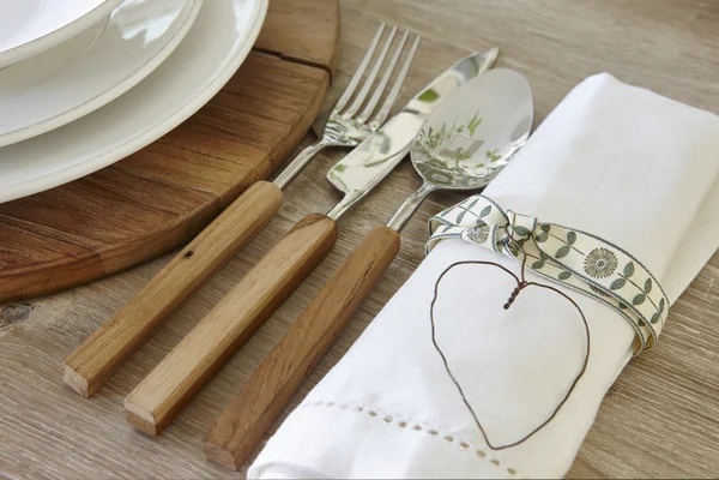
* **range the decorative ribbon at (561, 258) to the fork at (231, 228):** 5.0 in
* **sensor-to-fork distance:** 18.8 in
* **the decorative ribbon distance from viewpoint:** 17.2 in
